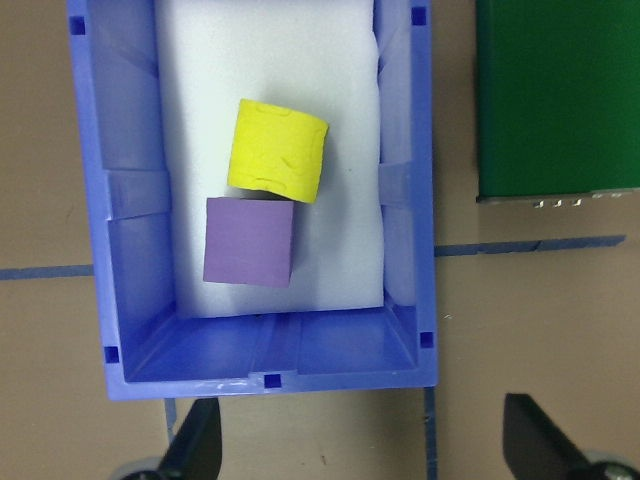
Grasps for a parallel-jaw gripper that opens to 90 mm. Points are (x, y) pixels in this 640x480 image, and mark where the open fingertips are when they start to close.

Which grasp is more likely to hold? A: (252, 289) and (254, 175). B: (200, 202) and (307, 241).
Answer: B

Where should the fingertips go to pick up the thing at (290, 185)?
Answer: [[205, 182], [323, 218]]

